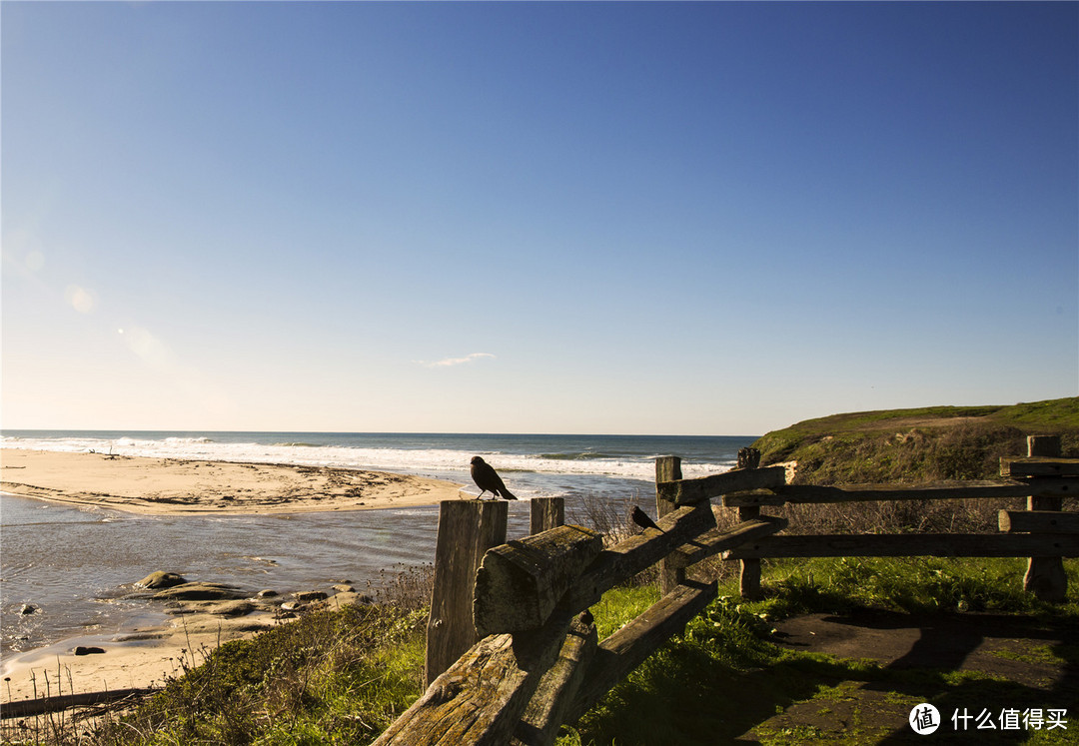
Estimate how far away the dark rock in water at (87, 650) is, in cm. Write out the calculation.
Endpoints: (72, 651), (104, 649)
Actual span ≈ 36.5 cm
Span in the image = √((104 − 72)² + (651 − 649)²) = 32 px
Focal length ≈ 600 px
Distance from the camera = focal length × actual span / span in the image = 600 × 36.5 / 32 = 684.4 cm
